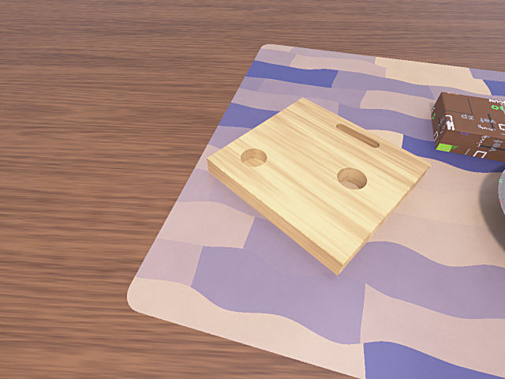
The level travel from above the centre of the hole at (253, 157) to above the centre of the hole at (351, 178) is 7.9 centimetres.
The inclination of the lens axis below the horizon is 50°.
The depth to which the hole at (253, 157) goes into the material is 1.2 centimetres.
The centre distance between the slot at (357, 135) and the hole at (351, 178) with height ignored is 5.3 centimetres.
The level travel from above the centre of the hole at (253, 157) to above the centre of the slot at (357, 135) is 9.5 centimetres.
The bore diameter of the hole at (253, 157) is 2.2 centimetres.
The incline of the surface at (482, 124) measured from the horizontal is 0°.
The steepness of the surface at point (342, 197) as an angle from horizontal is 0°.
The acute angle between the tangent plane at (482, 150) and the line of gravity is 0°.
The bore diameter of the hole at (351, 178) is 2.3 centimetres.
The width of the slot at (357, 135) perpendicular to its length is 0.9 centimetres.
